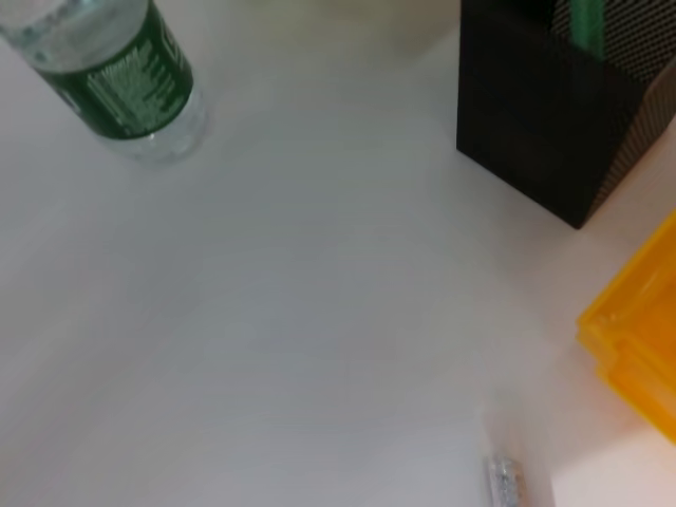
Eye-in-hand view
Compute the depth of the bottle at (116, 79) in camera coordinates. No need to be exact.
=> Around 27 cm
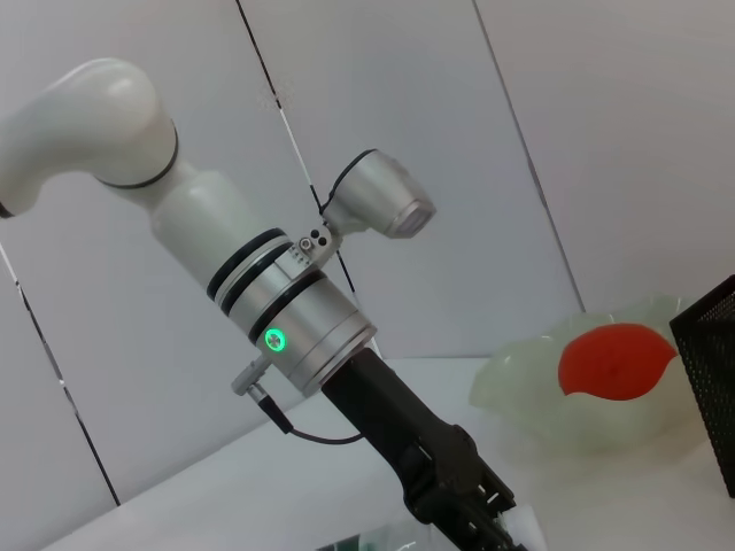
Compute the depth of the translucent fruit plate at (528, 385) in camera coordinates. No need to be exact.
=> Around 61 cm
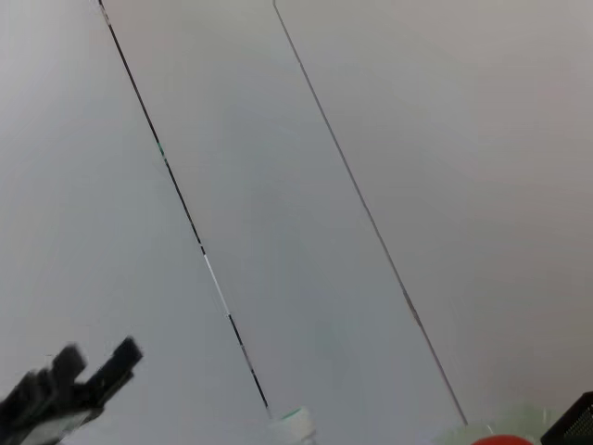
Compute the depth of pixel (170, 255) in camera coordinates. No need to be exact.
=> Around 100 cm
